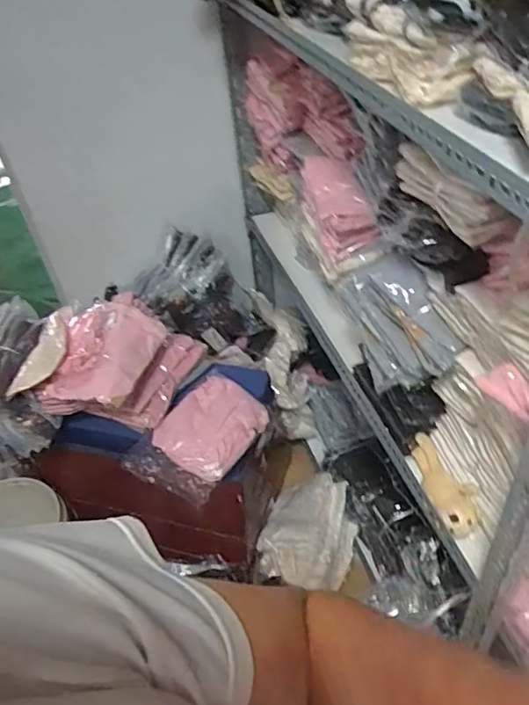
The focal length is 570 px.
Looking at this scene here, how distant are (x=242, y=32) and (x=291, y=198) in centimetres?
40.5

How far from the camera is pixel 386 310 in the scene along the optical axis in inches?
38.39

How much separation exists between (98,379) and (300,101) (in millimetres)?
767

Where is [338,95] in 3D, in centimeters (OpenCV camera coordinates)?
(14.6, -50.6, 111.4)

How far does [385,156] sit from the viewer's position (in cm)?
101.0

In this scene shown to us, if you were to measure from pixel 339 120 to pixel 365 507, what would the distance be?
93.9cm

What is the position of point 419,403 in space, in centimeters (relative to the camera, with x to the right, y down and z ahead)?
(27.6, 9.1, 100.5)

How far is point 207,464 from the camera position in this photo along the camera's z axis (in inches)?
49.98

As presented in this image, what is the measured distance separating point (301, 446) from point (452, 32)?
1.367 m

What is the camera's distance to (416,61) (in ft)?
2.212

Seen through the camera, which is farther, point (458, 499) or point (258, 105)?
point (258, 105)

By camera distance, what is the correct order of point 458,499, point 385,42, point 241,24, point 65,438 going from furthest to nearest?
point 65,438, point 241,24, point 458,499, point 385,42

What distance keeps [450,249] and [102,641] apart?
717 millimetres

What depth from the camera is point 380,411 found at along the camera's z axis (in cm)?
112.9

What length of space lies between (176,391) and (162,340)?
0.430ft

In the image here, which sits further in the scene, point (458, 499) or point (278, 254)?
point (278, 254)

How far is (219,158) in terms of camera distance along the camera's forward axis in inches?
73.03

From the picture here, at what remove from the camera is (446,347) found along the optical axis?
88.1 cm

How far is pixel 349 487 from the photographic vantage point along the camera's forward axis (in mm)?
1618

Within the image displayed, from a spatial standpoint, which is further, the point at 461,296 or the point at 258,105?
the point at 258,105

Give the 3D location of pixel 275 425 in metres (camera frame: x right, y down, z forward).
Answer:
(0.034, 0.230, 1.770)

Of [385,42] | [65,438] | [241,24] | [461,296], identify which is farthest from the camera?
[65,438]

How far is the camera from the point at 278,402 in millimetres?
1678
